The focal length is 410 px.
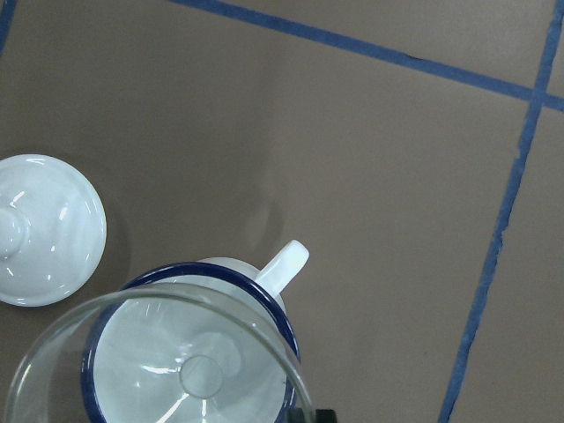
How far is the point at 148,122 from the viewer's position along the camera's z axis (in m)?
0.298

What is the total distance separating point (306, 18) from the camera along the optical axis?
11.70 inches

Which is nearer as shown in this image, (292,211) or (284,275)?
(284,275)

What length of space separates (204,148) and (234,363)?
0.517ft

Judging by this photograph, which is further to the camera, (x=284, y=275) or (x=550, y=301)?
(x=550, y=301)

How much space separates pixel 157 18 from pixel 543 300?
1.137 feet

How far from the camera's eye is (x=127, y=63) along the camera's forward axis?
0.299 metres

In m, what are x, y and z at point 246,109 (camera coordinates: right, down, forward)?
(-0.026, -0.075, 0.297)

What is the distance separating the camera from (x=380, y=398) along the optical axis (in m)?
0.294

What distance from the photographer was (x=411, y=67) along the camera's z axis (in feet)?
0.969

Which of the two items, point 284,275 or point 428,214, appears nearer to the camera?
point 284,275

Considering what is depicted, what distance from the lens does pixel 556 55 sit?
296 mm

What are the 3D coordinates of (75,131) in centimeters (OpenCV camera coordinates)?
(-15.1, -6.0, 29.8)

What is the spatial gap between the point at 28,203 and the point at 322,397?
0.801ft

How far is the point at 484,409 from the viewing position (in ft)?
0.964

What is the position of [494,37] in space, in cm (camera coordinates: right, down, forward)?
(15.4, -12.8, 29.5)

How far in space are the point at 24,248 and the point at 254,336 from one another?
0.182 m

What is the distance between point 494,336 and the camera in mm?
294

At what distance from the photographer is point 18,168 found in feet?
0.920

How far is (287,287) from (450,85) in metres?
0.187

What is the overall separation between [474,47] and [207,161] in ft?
0.689
